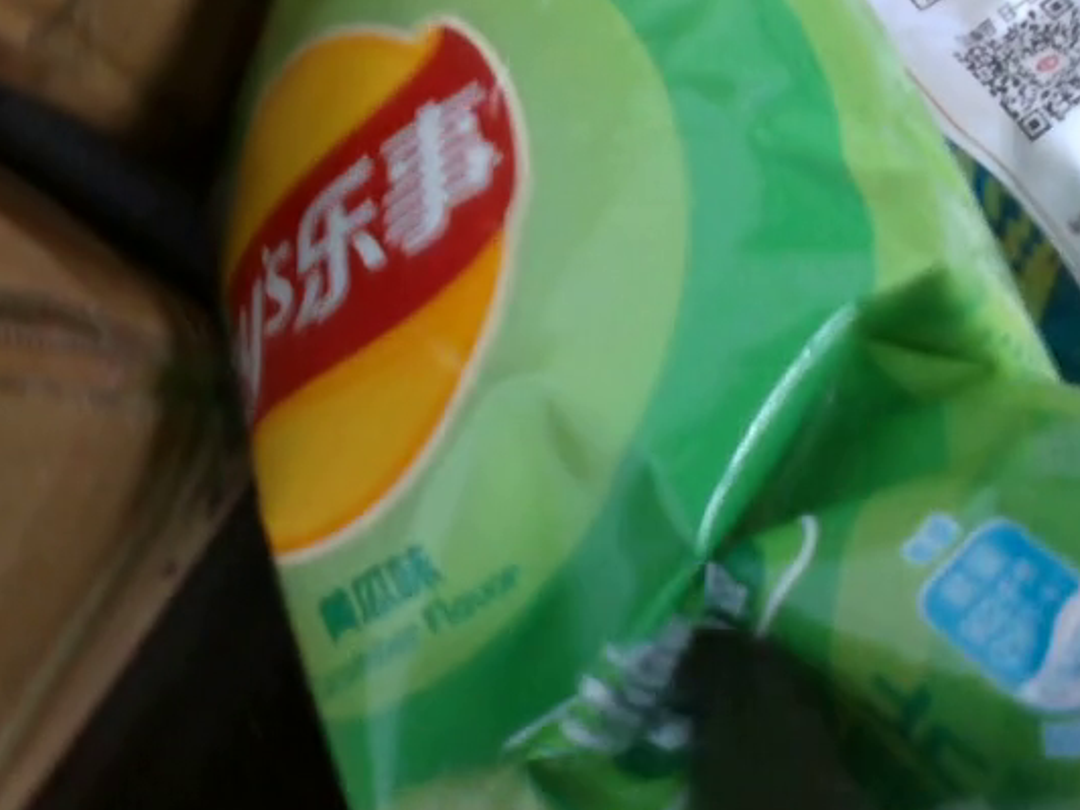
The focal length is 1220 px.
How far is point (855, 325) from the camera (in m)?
0.115
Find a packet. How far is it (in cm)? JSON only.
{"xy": [603, 220], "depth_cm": 12.4}
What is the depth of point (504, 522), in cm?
12.2
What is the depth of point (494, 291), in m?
0.126
